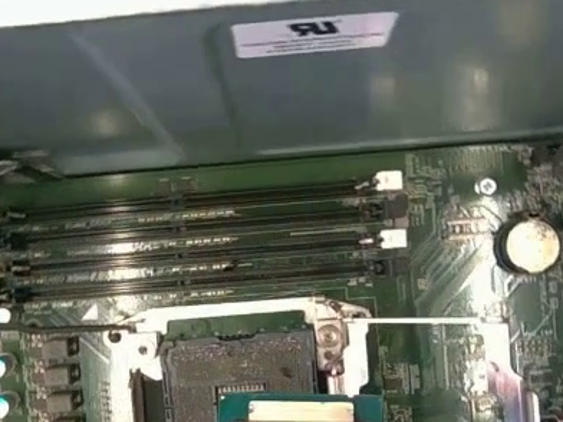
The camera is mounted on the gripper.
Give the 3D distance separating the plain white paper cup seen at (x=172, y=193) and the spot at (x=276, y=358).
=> not in view
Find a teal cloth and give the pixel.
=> not in view
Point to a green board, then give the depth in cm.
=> (x=447, y=207), 22.1 centimeters
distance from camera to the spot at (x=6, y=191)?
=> 21.9 centimeters
